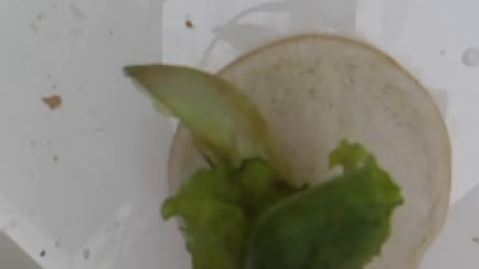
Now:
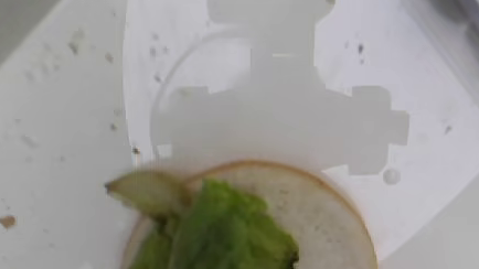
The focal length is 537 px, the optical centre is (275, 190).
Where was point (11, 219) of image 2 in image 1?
[57, 99]
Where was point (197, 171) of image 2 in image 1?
[254, 48]
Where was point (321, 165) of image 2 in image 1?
[392, 43]
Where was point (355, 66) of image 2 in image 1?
out of view
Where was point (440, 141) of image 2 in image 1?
out of view
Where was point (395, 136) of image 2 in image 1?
out of view
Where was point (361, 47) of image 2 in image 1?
out of view
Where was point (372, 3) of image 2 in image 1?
out of view
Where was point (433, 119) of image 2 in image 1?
out of view
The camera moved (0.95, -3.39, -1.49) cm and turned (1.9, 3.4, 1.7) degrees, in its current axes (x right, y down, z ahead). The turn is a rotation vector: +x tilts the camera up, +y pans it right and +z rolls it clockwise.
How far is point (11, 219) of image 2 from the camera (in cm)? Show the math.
In image 1: (57, 99)
Lens distortion: small
With the camera's turn undone = (57, 99) rotated by (-1.9, -3.4, -1.7) degrees = (18, 122)
Disparity in y = 122 − 219 = -97 px
Pixels from centre = 122 − 190 = -68 px
Depth = (focal length × move down − pixels from centre × move ahead) / disparity = (537 × (-3.39) − (-68) × (-1.49)) / (-97) = (-1820.43 − 101.32) / (-97) = -1921.75 / (-97) = 19.8 cm
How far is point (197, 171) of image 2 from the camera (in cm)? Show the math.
In image 1: (254, 48)
Lens distortion: small
With the camera's turn undone = (254, 48) rotated by (-1.9, -3.4, -1.7) degrees = (218, 67)
Disparity in y = 67 − 171 = -104 px
Pixels from centre = 67 − 190 = -123 px
Depth = (focal length × move down − pixels from centre × move ahead) / disparity = (537 × (-3.39) − (-123) × (-1.49)) / (-104) = (-1820.43 − 183.27) / (-104) = -2003.7 / (-104) = 19.3 cm
